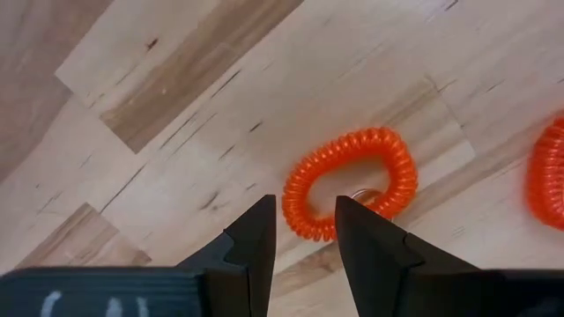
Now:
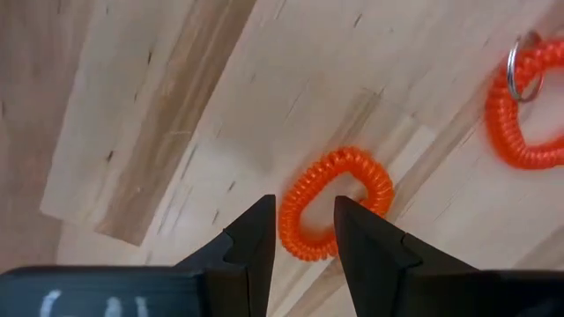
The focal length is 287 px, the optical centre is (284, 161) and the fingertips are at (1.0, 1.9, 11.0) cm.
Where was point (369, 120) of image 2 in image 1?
[420, 112]
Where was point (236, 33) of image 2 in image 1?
out of view
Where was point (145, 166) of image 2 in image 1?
[183, 69]
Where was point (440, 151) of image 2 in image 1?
[474, 173]
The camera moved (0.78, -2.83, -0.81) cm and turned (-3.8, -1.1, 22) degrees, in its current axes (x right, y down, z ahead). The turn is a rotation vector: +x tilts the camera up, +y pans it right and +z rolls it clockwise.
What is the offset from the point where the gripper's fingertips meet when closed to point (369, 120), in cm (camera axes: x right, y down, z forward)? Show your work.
Match in image 1: (420, 112)
Lens distortion: small
Without the rotation = (420, 112) rotated by (3.8, 1.1, -22) degrees = (397, 42)
Shift in y = 42 − 120 = -78 px
Pixels from centre = 42 − 161 = -119 px
Depth = (focal length × move down − pixels from centre × move ahead) ÷ shift = (287 × (-2.83) − (-119) × (-0.81)) ÷ (-78) = (-812.21 − 96.39) ÷ (-78) = -908.6 ÷ (-78) = 11.6 cm
Right of the camera = (x − centre x) × depth ÷ focal length = (369 − 284) × 11.6 ÷ 287 = 3.4 cm
Down from the camera = (y − centre y) × depth ÷ focal length = (120 − 161) × 11.6 ÷ 287 = -1.7 cm
From the fingertips = (right, down, depth) − fingertips = (3.4, -1.7, 11.6) − (1.0, 1.9, 11.0) = (2.4, -3.6, 0.6) cm
Is that point where the fingertips would close? no
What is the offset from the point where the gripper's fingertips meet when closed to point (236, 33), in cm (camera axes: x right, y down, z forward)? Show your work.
Match in image 1: out of view, so can't triangulate
Depth by eye ≈ 9.8 cm
Right of the camera = (x − centre x) × depth ÷ focal length = (236 − 284) × 9.8 ÷ 287 = -1.6 cm
Down from the camera = (y − centre y) × depth ÷ focal length = (33 − 161) × 9.8 ÷ 287 = -4.4 cm
From the fingertips = (right, down, depth) − fingertips = (-1.6, -4.4, 9.8) − (1.0, 1.9, 11.0) = (-2.6, -6.3, -1.2) cm
Is that point where the fingertips would close? no
